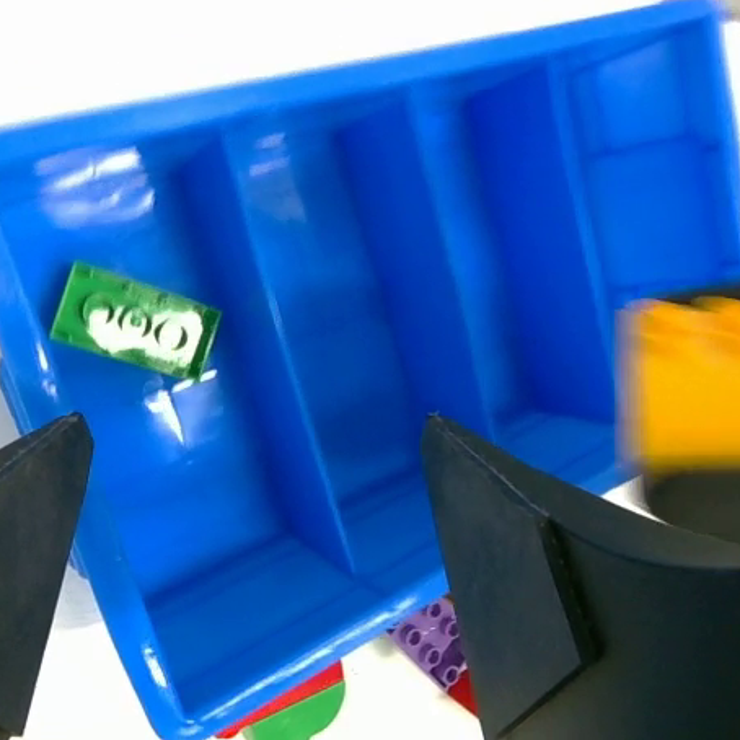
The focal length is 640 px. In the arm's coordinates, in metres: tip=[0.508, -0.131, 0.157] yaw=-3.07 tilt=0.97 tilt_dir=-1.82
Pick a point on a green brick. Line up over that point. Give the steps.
Green brick: pixel (114, 317)
Spot straight below the gripper: (133, 404)
Error right in the picture ≈ -0.010 m
Error up in the picture ≈ 0.036 m
Picture right, in the arm's axes = (cos(yaw), sin(yaw)) = (cos(-3.07), sin(-3.07)) = (-0.997, -0.072)
Picture up, in the arm's axes = (-sin(yaw), cos(yaw)) = (0.072, -0.997)
Move = error right · picture right + error up · picture up = -0.010 · (-0.997, -0.072) + 0.036 · (0.072, -0.997) = (0.013, -0.035) m
New position = tip + move = (0.508, -0.131) + (0.013, -0.035) = (0.521, -0.166) m
Length of the move = √(0.013² + (-0.035)²) = 0.037 m
Already lined up (within 0.02 m)? 0.037 ≥ 0.02, so no
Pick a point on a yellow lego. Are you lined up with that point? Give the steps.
Yellow lego: pixel (708, 367)
Spot straight below the gripper: (133, 404)
Error right in the picture ≈ 0.092 m
Error up in the picture ≈ 0.014 m
Picture right, in the arm's axes = (cos(yaw), sin(yaw)) = (cos(-3.07), sin(-3.07)) = (-0.997, -0.072)
Picture up, in the arm's axes = (-sin(yaw), cos(yaw)) = (0.072, -0.997)
Move = error right · picture right + error up · picture up = 0.092 · (-0.997, -0.072) + 0.014 · (0.072, -0.997) = (-0.091, -0.021) m
New position = tip + move = (0.508, -0.131) + (-0.091, -0.021) = (0.417, -0.152) m
Length of the move = √((-0.091)² + (-0.021)²) = 0.093 m
Lined up (within 0.02 m)? 0.093 ≥ 0.02, so no
